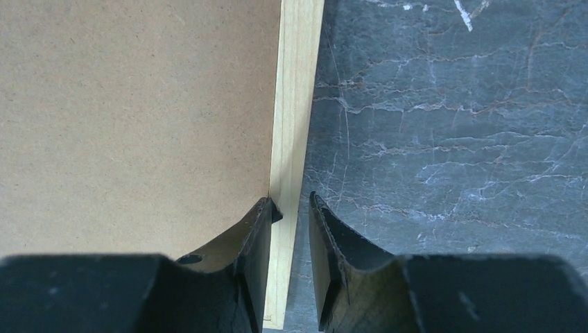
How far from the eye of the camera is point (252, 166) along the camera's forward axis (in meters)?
0.150

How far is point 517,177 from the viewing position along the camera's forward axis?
151 millimetres

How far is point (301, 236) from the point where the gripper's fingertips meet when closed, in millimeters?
37

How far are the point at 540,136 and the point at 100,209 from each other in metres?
0.229

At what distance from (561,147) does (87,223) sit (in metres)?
0.252

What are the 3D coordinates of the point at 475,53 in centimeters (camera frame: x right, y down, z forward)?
(7.6, -4.8, 12.4)

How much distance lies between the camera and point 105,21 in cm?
12.0

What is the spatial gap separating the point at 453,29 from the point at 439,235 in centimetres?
10.9

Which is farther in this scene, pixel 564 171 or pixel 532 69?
pixel 564 171

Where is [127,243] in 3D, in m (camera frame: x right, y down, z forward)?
(-0.098, 0.045, 0.177)

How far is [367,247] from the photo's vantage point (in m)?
0.081

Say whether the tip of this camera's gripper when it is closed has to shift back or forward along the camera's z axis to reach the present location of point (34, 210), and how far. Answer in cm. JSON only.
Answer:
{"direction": "forward", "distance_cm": 1.8}

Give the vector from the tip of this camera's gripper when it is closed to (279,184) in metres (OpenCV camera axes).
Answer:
(-0.005, -0.008, 0.001)

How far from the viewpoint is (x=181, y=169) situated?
0.151 meters

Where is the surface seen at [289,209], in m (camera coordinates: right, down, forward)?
(-0.002, 0.022, 0.156)

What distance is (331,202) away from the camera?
0.164m

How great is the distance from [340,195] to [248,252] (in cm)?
9.1

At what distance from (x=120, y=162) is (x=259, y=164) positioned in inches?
2.79

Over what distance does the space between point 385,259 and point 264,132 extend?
0.088m

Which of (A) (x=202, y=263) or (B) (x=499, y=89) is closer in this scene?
(A) (x=202, y=263)

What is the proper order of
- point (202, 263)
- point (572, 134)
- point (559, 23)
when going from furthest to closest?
point (572, 134)
point (559, 23)
point (202, 263)

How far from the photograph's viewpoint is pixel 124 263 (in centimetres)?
3.3

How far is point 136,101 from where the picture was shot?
0.445 ft

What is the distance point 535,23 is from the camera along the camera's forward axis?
0.386 ft

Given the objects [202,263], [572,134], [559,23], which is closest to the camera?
[202,263]

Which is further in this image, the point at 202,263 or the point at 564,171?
the point at 564,171

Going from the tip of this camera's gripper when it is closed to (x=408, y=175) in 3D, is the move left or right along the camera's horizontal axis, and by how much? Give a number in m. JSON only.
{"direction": "right", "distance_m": 0.061}
